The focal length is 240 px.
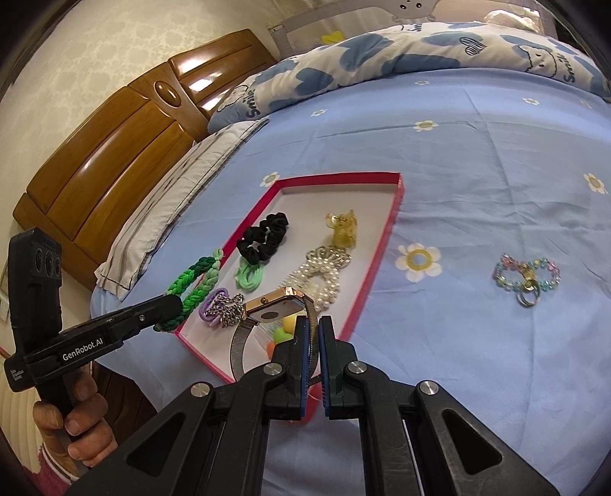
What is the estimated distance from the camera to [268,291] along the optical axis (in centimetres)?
26.6

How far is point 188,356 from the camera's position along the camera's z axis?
0.821 ft

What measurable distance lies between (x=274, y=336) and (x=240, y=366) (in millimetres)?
75

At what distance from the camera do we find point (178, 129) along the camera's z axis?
2.735 ft

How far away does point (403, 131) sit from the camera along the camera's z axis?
355mm

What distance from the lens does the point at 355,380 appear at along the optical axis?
74mm

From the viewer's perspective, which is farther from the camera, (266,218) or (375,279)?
(266,218)

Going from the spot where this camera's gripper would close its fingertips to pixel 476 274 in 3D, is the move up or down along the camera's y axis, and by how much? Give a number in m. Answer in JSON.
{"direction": "up", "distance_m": 0.026}

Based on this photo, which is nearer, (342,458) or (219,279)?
(342,458)

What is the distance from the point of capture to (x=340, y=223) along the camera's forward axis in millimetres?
249

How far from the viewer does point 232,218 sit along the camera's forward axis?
41.2 centimetres

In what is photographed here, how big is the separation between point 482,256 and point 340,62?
2.627 ft

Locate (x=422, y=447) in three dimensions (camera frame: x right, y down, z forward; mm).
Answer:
(36, 59, 51)

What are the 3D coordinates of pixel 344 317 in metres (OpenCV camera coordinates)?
(0.031, 0.049, 0.206)

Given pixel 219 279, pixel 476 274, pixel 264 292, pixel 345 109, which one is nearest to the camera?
pixel 476 274

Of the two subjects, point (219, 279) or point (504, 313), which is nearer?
point (504, 313)

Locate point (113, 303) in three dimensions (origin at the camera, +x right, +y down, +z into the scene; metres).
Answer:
(-0.510, 0.107, 0.445)

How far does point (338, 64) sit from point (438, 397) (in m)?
0.91

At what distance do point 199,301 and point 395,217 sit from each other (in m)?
0.22

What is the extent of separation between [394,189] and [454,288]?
0.15m

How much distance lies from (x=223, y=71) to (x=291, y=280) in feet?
4.55

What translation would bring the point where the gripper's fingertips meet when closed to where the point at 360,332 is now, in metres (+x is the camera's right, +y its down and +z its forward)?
(0.042, 0.023, 0.063)

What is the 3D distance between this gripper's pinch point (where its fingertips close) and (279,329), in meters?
0.08

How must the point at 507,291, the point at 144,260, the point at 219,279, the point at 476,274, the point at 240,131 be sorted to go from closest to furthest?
the point at 507,291 < the point at 476,274 < the point at 219,279 < the point at 144,260 < the point at 240,131

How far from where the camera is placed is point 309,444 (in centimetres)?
14.5

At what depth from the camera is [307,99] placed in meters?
0.72

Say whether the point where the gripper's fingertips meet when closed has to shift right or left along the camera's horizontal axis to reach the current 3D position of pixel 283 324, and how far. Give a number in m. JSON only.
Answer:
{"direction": "left", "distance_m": 0.025}
